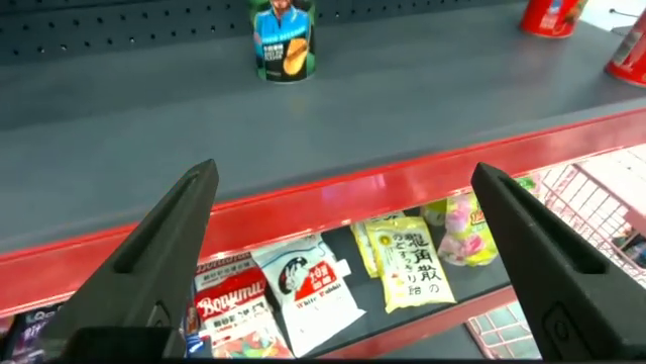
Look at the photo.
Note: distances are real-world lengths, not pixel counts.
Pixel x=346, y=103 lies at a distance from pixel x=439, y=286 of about 0.450 m.
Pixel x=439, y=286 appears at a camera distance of 0.622 m.
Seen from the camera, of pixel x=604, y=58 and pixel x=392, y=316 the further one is pixel x=392, y=316.
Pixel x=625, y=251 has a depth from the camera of 0.556 m.
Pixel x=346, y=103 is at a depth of 0.319 m.
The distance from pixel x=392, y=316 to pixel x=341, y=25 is 0.494 m.
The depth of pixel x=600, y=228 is 0.575 m.
